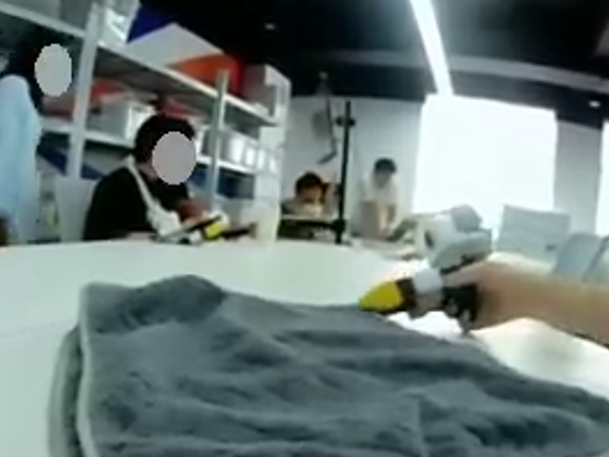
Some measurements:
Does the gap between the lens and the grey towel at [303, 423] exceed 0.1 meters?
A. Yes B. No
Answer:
A
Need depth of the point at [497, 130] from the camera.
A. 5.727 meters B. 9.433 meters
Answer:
A
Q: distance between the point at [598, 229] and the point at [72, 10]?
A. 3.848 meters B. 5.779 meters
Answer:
B
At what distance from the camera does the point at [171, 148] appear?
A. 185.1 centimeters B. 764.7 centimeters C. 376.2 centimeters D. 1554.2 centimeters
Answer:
A
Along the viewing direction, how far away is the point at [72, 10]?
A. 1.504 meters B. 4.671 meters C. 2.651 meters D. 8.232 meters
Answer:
C
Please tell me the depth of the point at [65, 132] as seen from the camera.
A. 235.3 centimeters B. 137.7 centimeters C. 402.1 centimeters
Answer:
A
